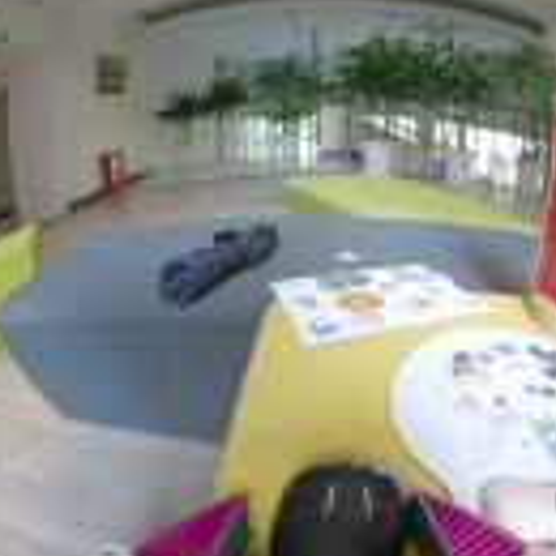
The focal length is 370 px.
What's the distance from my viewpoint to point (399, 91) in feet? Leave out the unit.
10.9
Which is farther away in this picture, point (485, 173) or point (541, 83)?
point (485, 173)
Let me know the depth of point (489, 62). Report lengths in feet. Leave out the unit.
10.0
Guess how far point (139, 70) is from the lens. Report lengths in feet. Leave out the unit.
16.6
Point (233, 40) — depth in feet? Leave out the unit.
19.6
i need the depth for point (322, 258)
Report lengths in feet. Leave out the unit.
2.1
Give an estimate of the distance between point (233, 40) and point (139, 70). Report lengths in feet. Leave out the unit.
6.4
